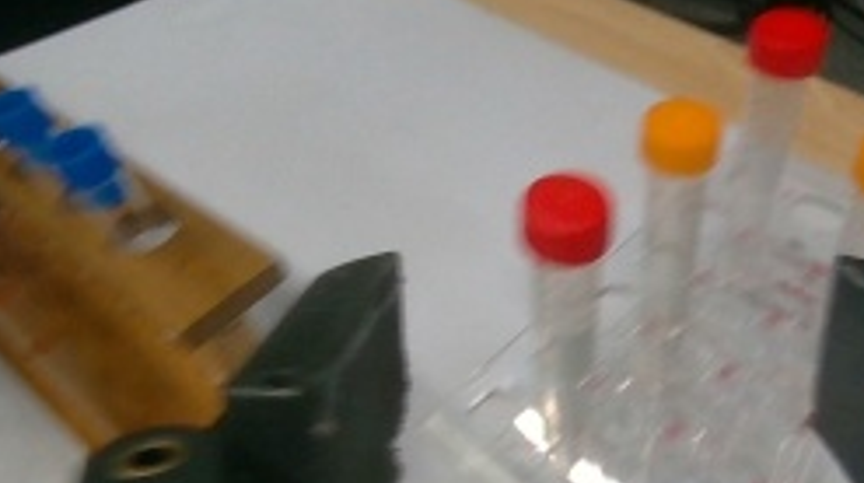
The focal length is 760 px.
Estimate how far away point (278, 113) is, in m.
0.42
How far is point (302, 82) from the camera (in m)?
0.44
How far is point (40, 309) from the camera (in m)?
0.31
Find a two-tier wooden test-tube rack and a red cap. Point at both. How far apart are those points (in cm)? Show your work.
Two-tier wooden test-tube rack: at (26, 260), depth ~ 32.4 cm
Red cap: at (788, 29), depth ~ 21.0 cm
Gap across the image ~ 29.6 cm
Depth gap = 32.4 - 21.0 = 11.4 cm
Total distance = sqrt(gap across the image**2 + depth gap**2) = sqrt(29.6**2 + 11.4**2) = 31.7 cm
